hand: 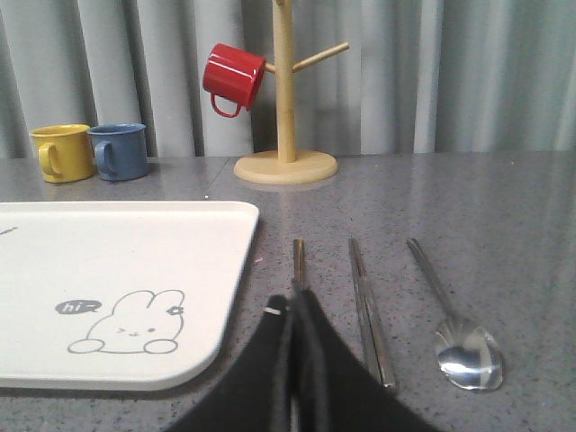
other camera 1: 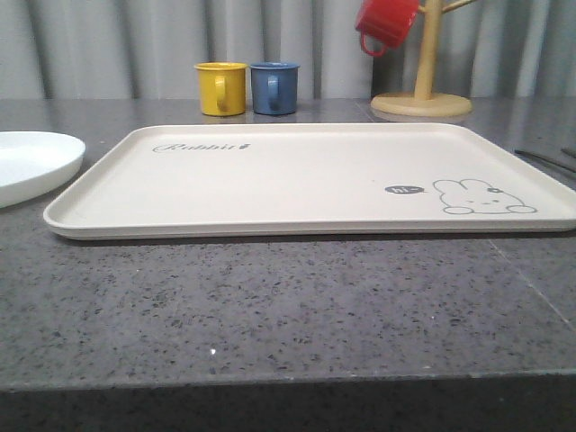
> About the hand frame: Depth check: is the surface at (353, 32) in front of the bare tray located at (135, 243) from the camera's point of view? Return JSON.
{"estimate": false}
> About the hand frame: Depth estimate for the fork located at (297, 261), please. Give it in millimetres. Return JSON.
{"estimate_mm": 371}
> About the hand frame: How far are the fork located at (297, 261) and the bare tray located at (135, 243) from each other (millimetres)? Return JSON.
{"estimate_mm": 156}
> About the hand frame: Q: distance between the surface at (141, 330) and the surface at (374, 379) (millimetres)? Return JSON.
{"estimate_mm": 243}
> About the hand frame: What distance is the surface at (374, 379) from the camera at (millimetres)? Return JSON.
{"estimate_mm": 75}
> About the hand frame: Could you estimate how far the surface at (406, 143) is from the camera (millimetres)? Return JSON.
{"estimate_mm": 714}
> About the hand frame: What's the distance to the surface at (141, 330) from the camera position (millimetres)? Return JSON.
{"estimate_mm": 287}
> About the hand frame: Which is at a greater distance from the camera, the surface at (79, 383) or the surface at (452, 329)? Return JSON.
{"estimate": "surface at (452, 329)"}
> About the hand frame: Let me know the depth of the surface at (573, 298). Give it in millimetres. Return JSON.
{"estimate_mm": 310}
